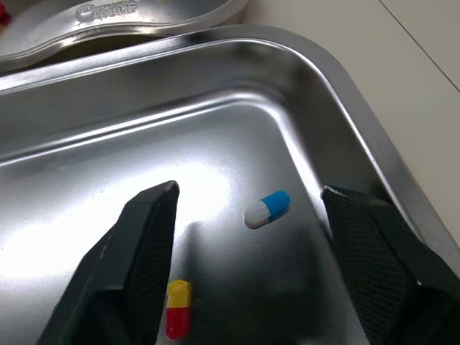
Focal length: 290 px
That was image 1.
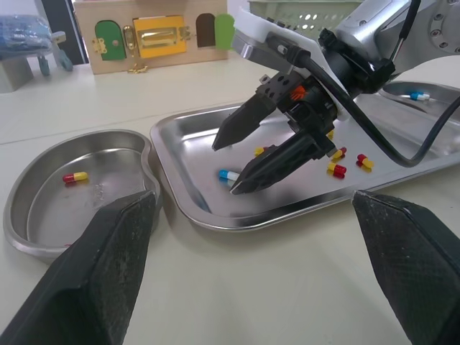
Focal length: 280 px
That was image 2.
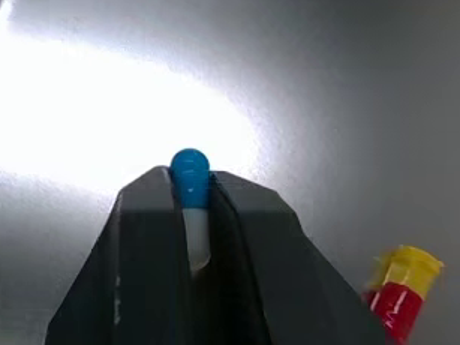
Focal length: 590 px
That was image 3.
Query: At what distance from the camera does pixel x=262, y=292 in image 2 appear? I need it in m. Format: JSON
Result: {"result_m": 0.172}
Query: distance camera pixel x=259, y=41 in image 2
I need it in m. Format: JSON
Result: {"result_m": 0.175}
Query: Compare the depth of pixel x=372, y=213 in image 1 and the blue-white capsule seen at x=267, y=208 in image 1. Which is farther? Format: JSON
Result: {"result": "blue-white capsule seen at x=267, y=208 in image 1"}
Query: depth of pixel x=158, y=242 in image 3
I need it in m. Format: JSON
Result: {"result_m": 0.075}
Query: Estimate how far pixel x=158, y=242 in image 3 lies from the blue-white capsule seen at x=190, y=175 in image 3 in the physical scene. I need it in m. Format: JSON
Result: {"result_m": 0.030}
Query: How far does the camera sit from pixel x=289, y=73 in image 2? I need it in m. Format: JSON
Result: {"result_m": 0.211}
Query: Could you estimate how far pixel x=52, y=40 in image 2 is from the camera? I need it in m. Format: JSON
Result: {"result_m": 0.506}
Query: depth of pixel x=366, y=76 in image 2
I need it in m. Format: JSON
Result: {"result_m": 0.200}
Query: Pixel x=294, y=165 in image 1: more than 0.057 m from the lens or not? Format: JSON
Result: {"result": true}
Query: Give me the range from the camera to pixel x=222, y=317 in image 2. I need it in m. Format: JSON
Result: {"result_m": 0.159}
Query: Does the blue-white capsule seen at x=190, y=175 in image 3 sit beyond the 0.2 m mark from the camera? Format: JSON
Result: {"result": false}
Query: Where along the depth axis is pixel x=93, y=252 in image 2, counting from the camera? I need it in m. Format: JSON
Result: {"result_m": 0.062}
